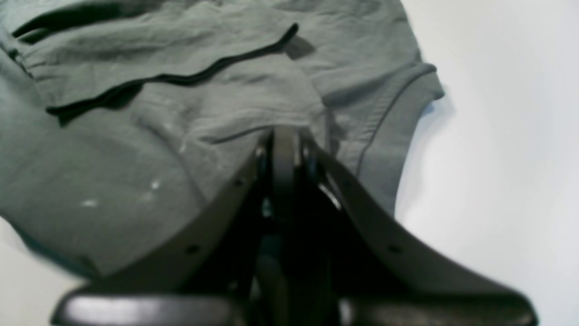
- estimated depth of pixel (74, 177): 4.7 inches
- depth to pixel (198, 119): 5.5 inches
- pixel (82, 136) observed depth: 5.4 inches
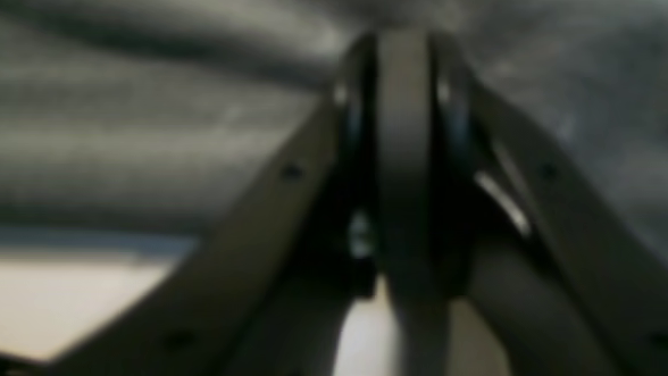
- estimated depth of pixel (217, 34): 5.2 inches
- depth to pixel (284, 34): 5.1 inches
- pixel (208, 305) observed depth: 2.5 inches
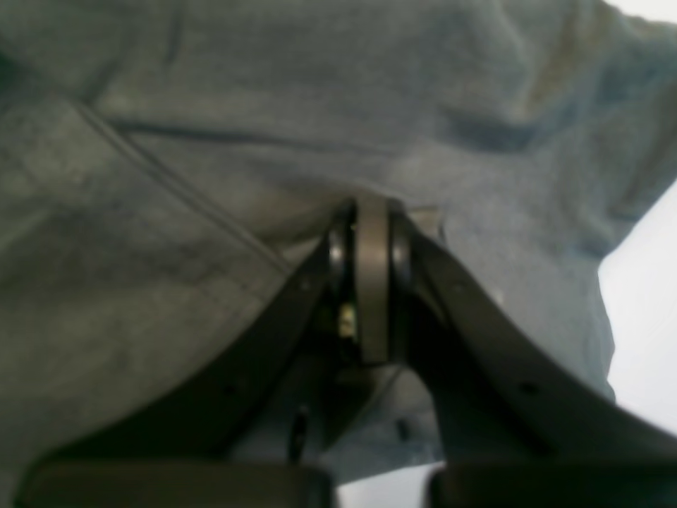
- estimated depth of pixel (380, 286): 3.7 inches
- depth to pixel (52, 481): 1.6 inches
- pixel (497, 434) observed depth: 2.3 inches
